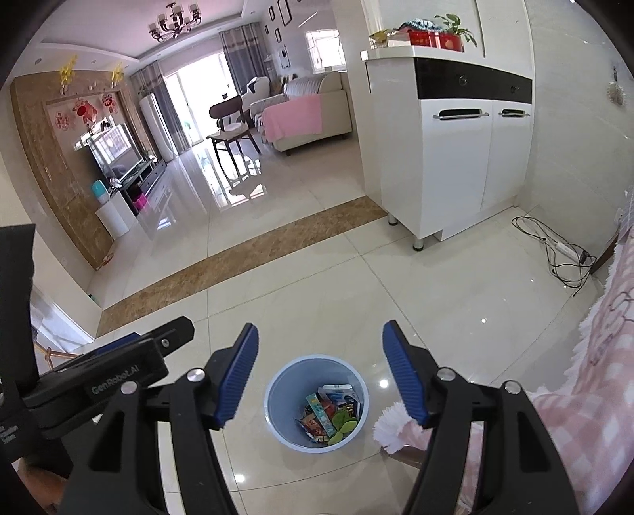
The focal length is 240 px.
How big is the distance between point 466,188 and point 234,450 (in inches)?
54.11

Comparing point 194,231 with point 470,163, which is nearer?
point 470,163

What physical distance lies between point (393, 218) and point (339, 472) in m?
1.144

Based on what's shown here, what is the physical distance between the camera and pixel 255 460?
0.576 meters

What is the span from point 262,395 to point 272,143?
2.236 m

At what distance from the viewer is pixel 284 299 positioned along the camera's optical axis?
1.031 metres

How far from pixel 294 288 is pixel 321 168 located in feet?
4.134

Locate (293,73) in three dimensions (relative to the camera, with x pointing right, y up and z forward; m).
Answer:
(-0.426, 3.102, 3.038)

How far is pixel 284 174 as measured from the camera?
2.019 meters

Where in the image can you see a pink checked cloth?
(594, 376)

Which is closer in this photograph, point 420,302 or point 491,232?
point 420,302

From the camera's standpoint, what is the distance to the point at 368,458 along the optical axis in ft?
1.782

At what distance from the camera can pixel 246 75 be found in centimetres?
386.3

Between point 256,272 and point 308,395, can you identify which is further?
point 256,272

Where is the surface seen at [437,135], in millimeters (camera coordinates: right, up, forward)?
(412, 452, 691)

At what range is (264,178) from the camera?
2.064 meters

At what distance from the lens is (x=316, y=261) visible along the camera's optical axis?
3.801 ft

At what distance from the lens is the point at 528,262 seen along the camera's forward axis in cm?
86.9
